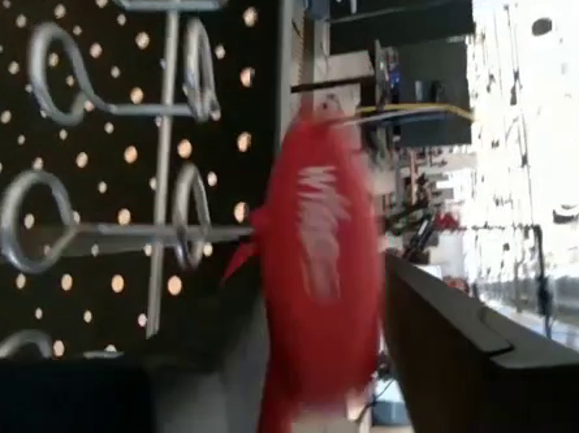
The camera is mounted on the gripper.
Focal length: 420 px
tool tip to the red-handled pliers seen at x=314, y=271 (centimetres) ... 2.8
